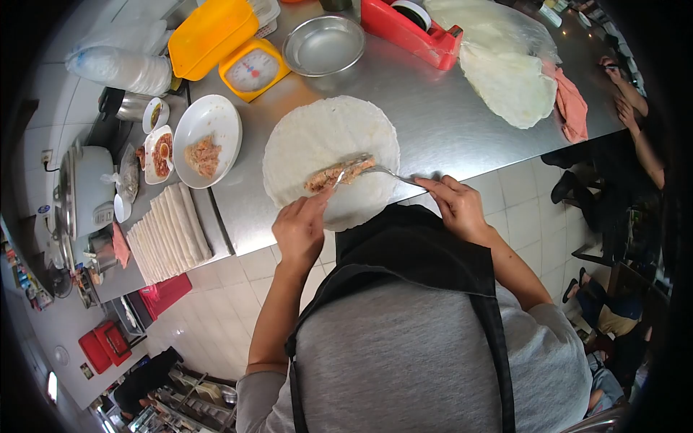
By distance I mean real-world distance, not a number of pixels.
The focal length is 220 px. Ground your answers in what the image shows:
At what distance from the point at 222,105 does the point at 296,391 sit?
51.9cm

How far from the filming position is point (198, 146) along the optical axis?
0.39 m

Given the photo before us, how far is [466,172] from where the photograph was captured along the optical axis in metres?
0.35

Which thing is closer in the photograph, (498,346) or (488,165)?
(498,346)

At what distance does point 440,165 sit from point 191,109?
20.84 inches

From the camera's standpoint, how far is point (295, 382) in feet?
0.58

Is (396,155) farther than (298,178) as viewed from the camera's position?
No

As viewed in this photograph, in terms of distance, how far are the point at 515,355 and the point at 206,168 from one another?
57.6 centimetres

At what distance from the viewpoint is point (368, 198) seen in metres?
0.39

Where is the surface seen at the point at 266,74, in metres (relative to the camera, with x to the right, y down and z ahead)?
(-0.144, -0.296, 0.344)

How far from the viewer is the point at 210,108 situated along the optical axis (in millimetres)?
382

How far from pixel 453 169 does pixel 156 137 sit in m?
0.72

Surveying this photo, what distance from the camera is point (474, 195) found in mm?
309

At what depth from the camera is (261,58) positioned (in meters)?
0.30

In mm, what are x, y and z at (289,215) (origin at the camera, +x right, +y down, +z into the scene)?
(-72, -14, 317)

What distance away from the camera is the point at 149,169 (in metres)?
0.43

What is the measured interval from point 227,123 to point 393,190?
37.3cm

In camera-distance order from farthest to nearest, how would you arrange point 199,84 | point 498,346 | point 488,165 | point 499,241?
1. point 199,84
2. point 488,165
3. point 499,241
4. point 498,346

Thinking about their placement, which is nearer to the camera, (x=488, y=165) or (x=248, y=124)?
(x=488, y=165)

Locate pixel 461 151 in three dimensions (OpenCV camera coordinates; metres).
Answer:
(0.223, -0.136, 0.347)

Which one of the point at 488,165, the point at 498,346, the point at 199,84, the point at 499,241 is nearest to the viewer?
the point at 498,346

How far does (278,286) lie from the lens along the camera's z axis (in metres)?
0.34

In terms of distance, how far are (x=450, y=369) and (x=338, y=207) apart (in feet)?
1.04
